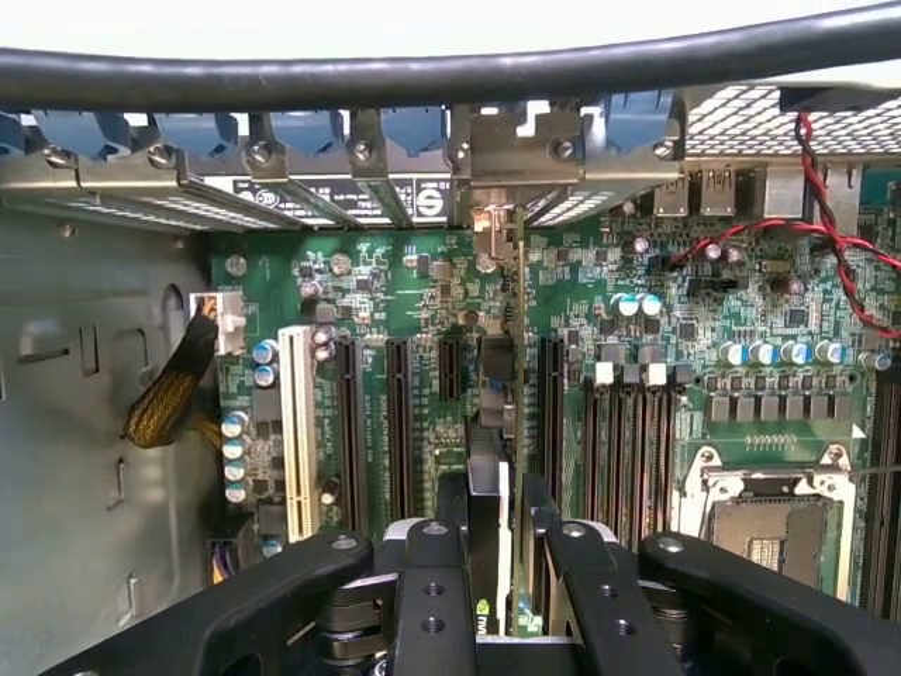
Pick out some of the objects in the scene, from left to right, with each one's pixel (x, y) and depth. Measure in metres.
1. thick black cable: [28, 79], 0.068 m
2. blue plastic clip: [90, 135], 0.099 m
3. blue plastic clip: [203, 135], 0.100 m
4. cylindrical capacitor: [234, 424], 0.221 m
5. cylindrical capacitor: [234, 471], 0.224 m
6. cylindrical capacitor: [237, 492], 0.224 m
7. cylindrical capacitor: [265, 352], 0.220 m
8. cylindrical capacitor: [265, 376], 0.221 m
9. white PCI slot: [294, 342], 0.212 m
10. blue plastic clip: [310, 133], 0.100 m
11. cylindrical capacitor: [330, 490], 0.225 m
12. blue plastic clip: [416, 130], 0.101 m
13. cylindrical capacitor: [624, 304], 0.217 m
14. blue plastic clip: [634, 121], 0.100 m
15. cylindrical capacitor: [651, 304], 0.217 m
16. cylindrical capacitor: [731, 352], 0.221 m
17. cylindrical capacitor: [763, 354], 0.219 m
18. cylindrical capacitor: [791, 352], 0.222 m
19. cylindrical capacitor: [831, 352], 0.221 m
20. cylindrical capacitor: [874, 361], 0.222 m

